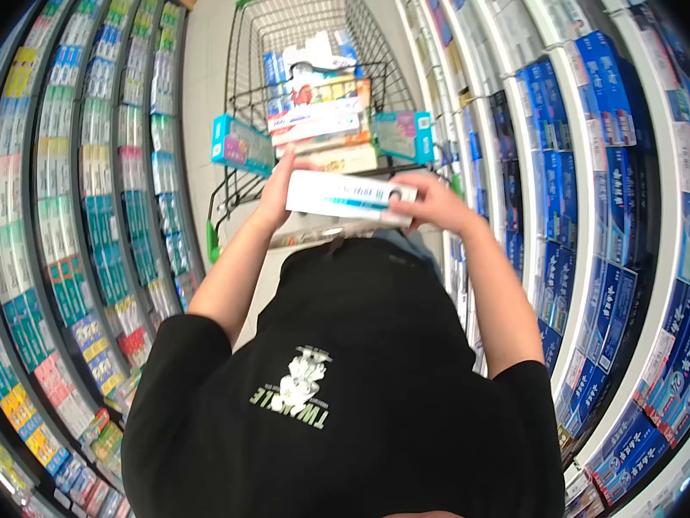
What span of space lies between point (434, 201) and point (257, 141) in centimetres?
48.4

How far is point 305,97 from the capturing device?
0.800 metres

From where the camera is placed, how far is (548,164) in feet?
1.576

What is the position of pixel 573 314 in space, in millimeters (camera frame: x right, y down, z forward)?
(516, 118, 419)

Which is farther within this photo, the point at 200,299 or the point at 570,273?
the point at 570,273

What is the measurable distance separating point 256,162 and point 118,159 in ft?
3.145

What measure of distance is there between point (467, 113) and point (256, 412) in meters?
1.133

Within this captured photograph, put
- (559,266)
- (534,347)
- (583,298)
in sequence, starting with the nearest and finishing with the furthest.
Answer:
(534,347)
(583,298)
(559,266)

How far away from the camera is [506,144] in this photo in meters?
0.670

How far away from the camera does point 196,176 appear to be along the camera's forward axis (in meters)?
1.445

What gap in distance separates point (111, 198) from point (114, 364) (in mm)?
731

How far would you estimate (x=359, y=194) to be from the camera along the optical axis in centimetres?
36.9

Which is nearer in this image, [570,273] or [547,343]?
[570,273]

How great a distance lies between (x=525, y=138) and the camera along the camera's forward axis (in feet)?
1.714

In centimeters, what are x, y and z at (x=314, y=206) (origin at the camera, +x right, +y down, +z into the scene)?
(-4.5, -7.6, 37.8)

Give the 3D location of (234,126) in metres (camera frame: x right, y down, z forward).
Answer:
(-0.258, -0.314, 0.527)

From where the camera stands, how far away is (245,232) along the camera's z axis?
37.7 cm

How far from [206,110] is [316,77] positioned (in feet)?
3.269

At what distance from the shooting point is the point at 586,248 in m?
0.370

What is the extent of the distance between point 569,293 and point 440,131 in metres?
0.927

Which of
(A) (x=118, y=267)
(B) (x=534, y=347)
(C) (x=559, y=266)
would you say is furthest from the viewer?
(A) (x=118, y=267)

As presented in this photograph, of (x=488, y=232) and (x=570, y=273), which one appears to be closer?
(x=488, y=232)

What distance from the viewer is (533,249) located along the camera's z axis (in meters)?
0.597
